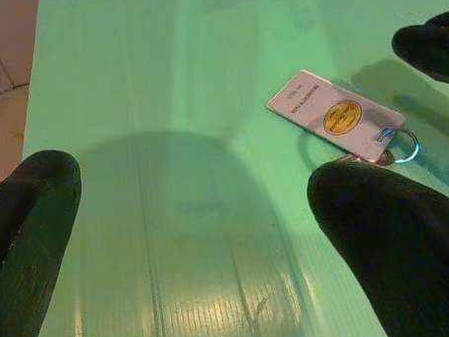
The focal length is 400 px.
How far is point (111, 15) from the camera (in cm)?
35.7
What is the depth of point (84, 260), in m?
0.227
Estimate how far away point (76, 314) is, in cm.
21.0
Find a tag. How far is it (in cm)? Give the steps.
Position in the image: (335, 114)
Edges: (282, 89), (389, 140)
Span in the image = sqrt((389 - 282)^2 + (140 - 89)^2) = 119 px
True span ≈ 8.0 cm
Distance from the camera = focal length * true span / span in the image = 400 * 8.0 / 119 = 26.9 cm
